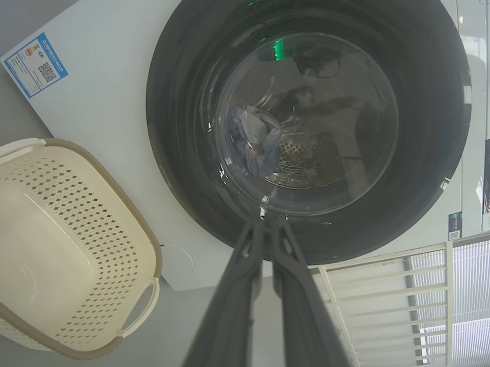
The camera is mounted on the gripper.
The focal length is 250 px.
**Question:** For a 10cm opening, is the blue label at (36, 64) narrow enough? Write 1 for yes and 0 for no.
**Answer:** 1

